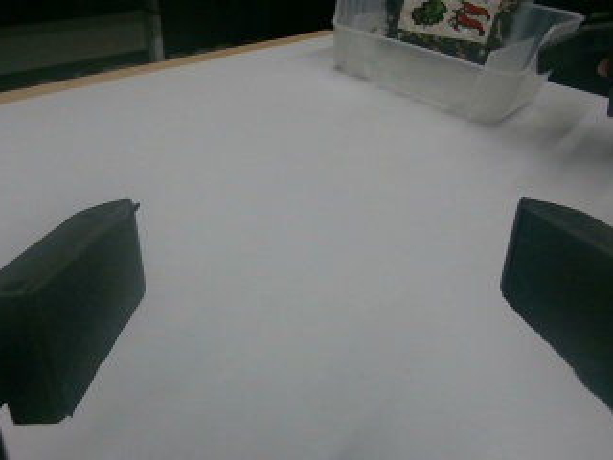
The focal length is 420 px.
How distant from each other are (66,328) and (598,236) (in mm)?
95

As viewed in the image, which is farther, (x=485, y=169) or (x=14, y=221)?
(x=485, y=169)

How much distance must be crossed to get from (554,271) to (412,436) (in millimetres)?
111

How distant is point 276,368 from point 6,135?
0.28 m

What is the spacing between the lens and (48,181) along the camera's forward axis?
0.886 feet

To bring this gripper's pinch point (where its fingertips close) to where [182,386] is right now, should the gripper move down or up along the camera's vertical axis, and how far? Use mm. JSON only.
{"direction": "down", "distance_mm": 63}

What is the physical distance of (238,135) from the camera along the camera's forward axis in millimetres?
351

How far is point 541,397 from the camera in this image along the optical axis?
188 millimetres

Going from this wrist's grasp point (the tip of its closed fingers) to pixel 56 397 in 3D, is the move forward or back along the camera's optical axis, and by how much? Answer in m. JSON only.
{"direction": "back", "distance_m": 0.049}

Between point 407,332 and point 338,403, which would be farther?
point 407,332

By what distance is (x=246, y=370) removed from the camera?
0.18 metres

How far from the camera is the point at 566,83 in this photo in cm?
58.2

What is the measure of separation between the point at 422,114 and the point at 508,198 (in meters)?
0.15

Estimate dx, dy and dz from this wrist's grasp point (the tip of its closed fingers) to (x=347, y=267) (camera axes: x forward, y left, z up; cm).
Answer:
(12.7, -1.7, -1.9)

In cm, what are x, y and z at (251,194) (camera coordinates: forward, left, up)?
(28.4, 3.8, 2.4)

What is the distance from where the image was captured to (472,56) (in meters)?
0.46

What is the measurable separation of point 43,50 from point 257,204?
163.9cm

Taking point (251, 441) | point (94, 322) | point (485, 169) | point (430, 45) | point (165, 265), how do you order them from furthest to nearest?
point (430, 45)
point (485, 169)
point (165, 265)
point (251, 441)
point (94, 322)

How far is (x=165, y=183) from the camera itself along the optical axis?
0.28m

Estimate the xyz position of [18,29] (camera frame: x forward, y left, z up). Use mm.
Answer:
(1385, 988, 686)

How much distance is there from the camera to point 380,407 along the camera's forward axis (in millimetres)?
175

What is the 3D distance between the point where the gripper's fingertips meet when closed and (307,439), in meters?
0.09

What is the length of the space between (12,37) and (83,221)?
174.8cm

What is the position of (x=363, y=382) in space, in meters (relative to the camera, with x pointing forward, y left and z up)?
(0.182, -0.025, -0.067)

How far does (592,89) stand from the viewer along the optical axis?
56.8 centimetres

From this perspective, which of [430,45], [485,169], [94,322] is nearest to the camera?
[94,322]

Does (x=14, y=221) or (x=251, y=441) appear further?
(x=14, y=221)
